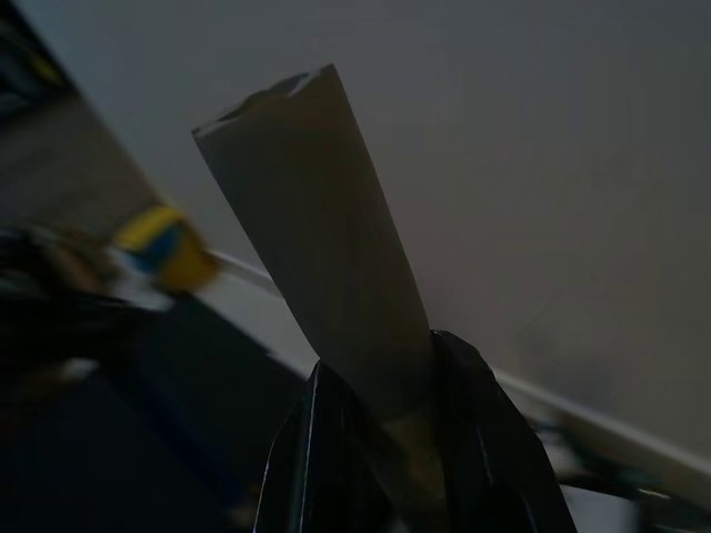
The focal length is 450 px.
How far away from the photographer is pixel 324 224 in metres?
0.064

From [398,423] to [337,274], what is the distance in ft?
0.112

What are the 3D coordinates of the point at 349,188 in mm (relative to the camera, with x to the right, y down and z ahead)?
(-1, -10, 63)

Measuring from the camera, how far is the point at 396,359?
0.253 ft

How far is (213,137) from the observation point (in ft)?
0.200

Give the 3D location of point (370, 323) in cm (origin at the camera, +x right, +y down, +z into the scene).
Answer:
(0.2, 1.0, 7.2)

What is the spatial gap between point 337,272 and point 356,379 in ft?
0.073

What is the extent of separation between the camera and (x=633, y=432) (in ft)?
2.038

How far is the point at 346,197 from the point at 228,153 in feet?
0.056

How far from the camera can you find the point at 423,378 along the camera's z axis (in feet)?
0.268

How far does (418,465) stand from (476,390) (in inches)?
0.93

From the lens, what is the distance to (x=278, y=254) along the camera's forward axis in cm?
6.7

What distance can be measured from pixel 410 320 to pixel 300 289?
1.9 centimetres

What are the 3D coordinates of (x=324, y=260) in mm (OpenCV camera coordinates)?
(-4, 0, 66)

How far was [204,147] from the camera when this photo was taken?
0.062m

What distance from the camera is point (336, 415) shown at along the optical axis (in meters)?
0.071

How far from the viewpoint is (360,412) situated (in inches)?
3.23
